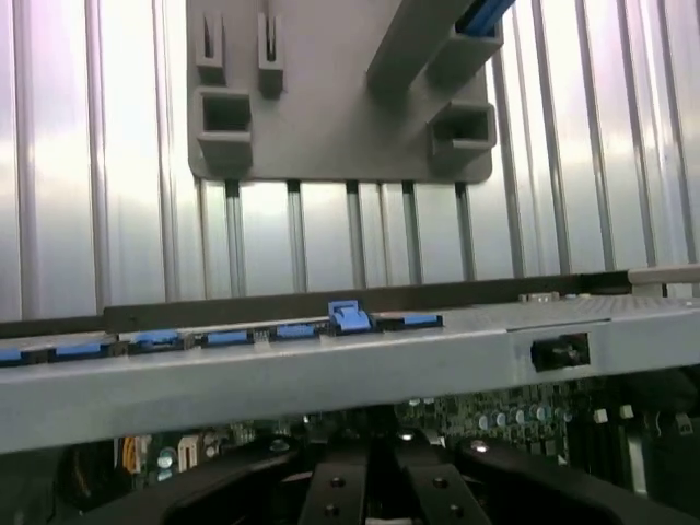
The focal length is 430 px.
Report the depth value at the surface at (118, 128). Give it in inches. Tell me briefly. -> The depth of the surface at (118, 128) is 10.5 in.
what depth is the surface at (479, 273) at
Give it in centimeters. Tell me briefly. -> Seen from the camera, the surface at (479, 273) lies at a depth of 30.7 cm.
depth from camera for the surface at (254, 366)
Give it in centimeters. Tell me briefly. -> The surface at (254, 366) sits 10.9 cm from the camera.
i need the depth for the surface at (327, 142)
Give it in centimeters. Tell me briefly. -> The surface at (327, 142) is at a depth of 28.9 cm.
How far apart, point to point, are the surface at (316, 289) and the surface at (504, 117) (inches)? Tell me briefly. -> From the surface at (316, 289) to the surface at (504, 117) it is 7.6 in.
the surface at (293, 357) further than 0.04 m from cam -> yes
